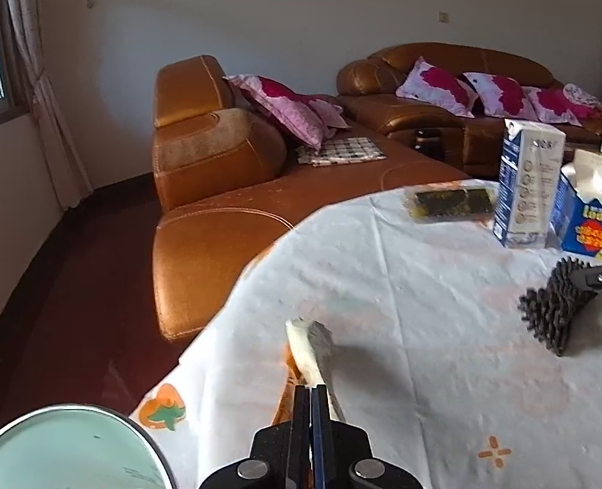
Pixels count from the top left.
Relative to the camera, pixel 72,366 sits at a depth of 111.7 cm.
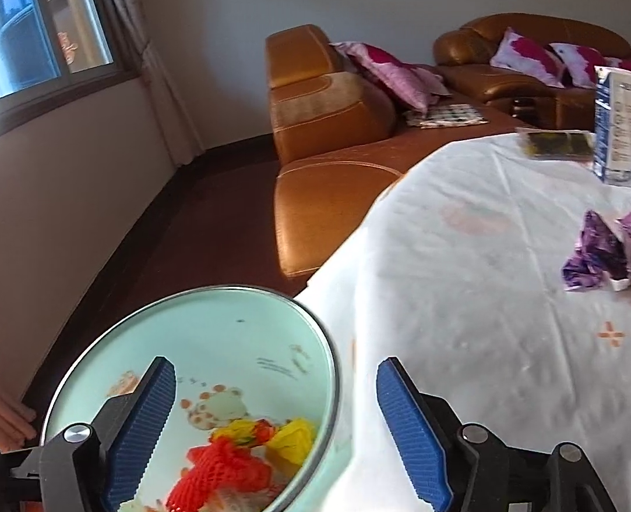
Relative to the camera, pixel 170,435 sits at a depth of 31.7 cm.
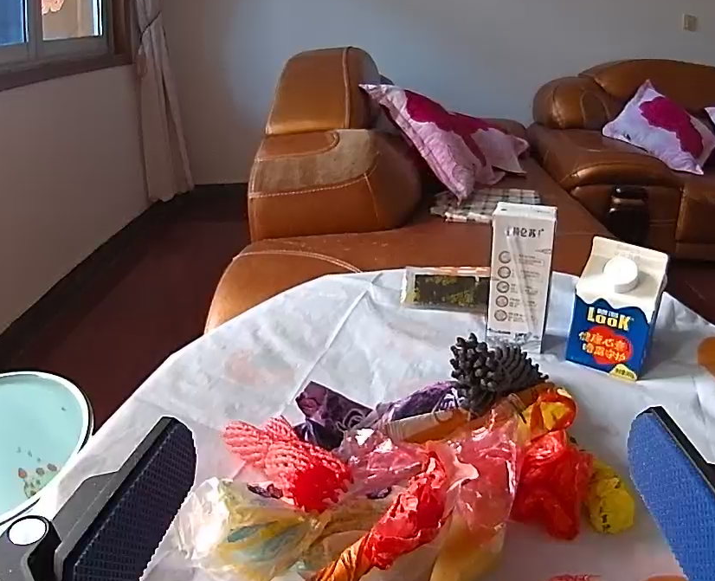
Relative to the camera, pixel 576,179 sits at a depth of 185.0 cm.
